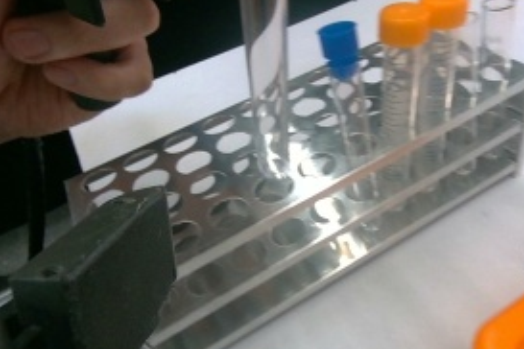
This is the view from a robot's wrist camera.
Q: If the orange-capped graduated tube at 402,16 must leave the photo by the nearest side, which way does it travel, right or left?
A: Right
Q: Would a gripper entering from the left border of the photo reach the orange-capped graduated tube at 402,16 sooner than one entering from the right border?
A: No
